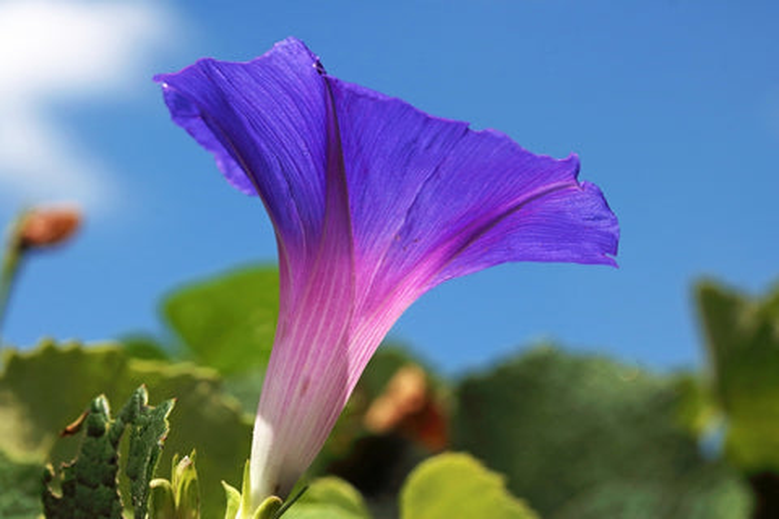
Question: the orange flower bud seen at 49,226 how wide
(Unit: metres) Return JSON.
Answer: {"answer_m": 0.008}

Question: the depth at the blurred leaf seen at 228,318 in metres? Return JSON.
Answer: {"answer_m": 0.341}

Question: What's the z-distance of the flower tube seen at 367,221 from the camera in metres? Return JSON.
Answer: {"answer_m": 0.200}

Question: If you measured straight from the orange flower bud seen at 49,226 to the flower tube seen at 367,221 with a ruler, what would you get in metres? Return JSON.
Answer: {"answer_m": 0.149}

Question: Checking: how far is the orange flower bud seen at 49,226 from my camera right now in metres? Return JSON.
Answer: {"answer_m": 0.331}

